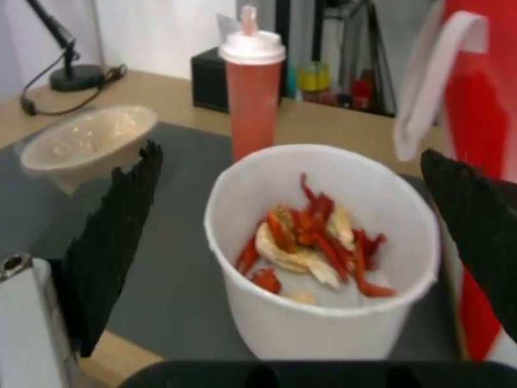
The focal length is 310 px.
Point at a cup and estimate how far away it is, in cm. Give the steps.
Location: (253, 53)
Endpoints: (227, 85), (279, 78)
Size in the image = sqrt((279 - 227)^2 + (85 - 78)^2) = 52 px
Real size: about 7.3 cm
Depth = focal length * real size / size in the image = 310 * 7.3 / 52 = 43.5 cm
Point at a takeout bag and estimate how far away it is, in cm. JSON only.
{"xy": [492, 56], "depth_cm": 24.0}
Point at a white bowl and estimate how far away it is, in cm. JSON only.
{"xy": [359, 327], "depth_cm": 24.2}
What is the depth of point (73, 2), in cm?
103.1
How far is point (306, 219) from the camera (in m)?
0.397
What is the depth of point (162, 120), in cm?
73.4
